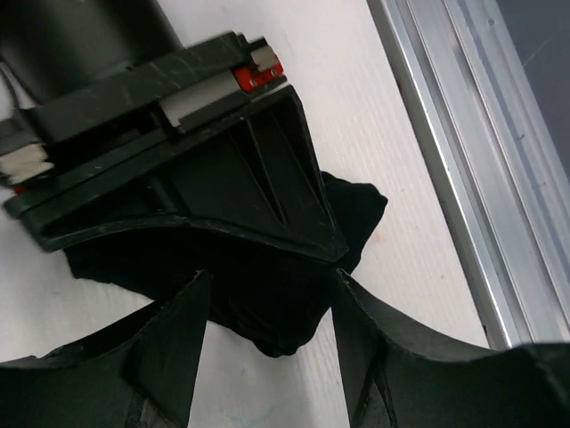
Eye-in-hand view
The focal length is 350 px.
> Find the distance between pixel (x=400, y=256) and the camera.
About 20.7 centimeters.
> nearer the camera? pixel (x=118, y=390) or the underwear @ (x=275, y=316)
Pixel (x=118, y=390).
> quick q: pixel (x=53, y=294) farther from cam than pixel (x=248, y=50)? True or false?
True.
